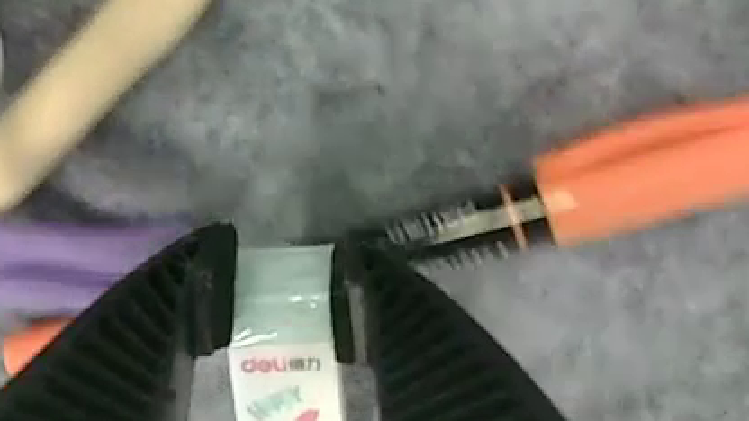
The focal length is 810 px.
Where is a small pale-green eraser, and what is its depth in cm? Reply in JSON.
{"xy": [287, 385], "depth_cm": 12.8}
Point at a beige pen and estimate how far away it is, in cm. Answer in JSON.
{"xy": [89, 80], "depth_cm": 12.5}
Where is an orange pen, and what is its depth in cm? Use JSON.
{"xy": [645, 166], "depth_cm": 12.8}
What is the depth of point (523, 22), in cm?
12.7
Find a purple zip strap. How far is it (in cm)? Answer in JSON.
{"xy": [17, 261], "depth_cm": 12.9}
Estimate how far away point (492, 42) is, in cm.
12.9
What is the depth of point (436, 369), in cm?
9.9
